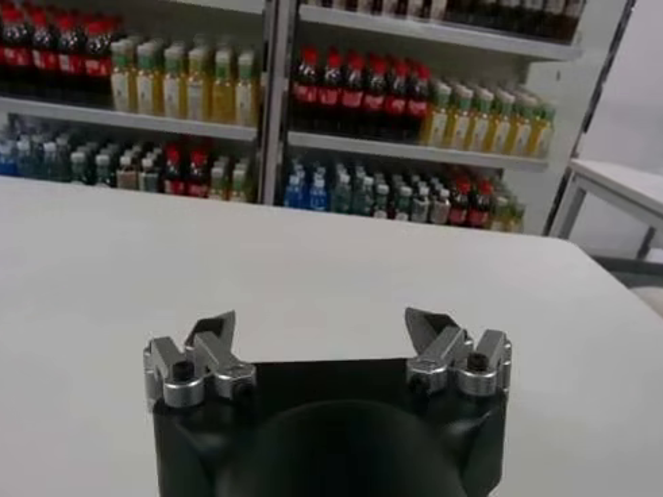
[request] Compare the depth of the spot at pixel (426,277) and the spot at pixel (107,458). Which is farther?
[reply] the spot at pixel (426,277)
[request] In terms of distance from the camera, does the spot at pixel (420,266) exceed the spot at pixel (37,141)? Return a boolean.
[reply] false
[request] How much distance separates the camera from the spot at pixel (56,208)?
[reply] 22.0 inches
